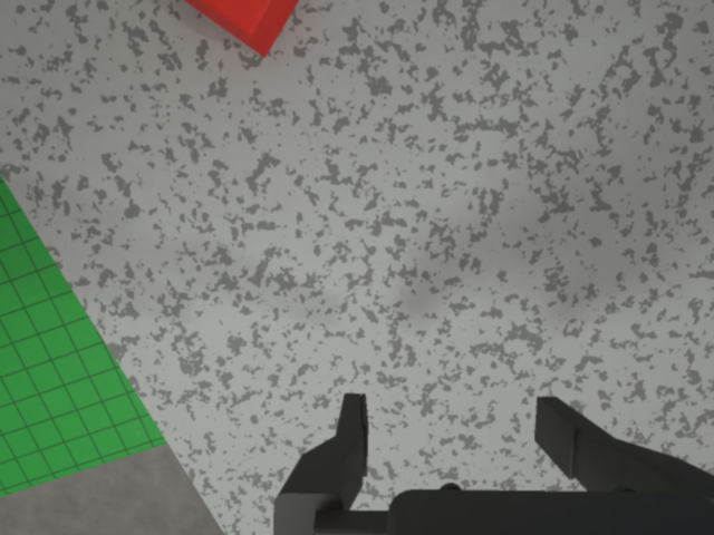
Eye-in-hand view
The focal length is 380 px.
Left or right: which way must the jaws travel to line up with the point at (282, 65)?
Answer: left
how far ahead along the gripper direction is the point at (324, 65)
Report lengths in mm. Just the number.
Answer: 56
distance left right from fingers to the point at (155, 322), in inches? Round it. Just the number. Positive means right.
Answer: -6
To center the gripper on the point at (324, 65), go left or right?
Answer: left
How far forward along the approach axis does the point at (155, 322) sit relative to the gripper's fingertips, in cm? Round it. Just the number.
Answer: 7
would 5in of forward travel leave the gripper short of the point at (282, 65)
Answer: no
